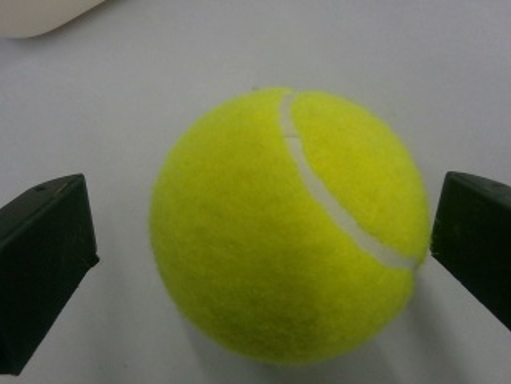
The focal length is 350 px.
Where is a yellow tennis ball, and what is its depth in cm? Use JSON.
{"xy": [291, 236], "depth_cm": 6.0}
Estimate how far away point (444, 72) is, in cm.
13.0
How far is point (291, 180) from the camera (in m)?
0.061
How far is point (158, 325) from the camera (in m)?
0.117
